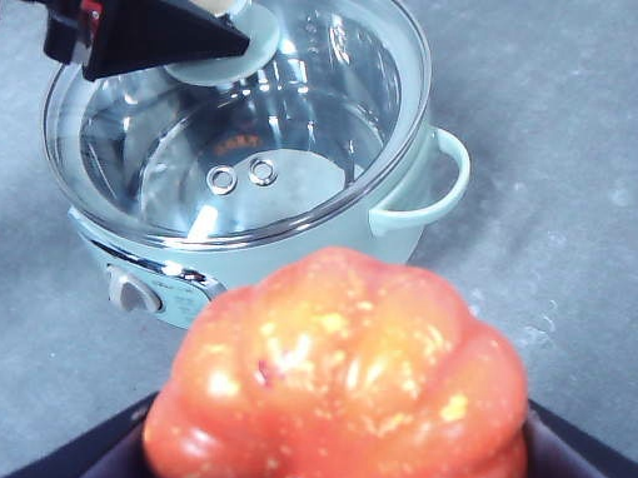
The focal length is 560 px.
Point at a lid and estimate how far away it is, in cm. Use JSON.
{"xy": [170, 162], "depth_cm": 45.3}
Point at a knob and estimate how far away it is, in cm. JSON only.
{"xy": [129, 293], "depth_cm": 34.2}
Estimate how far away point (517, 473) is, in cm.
10.0
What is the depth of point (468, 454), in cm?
8.9
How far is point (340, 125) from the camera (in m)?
0.452
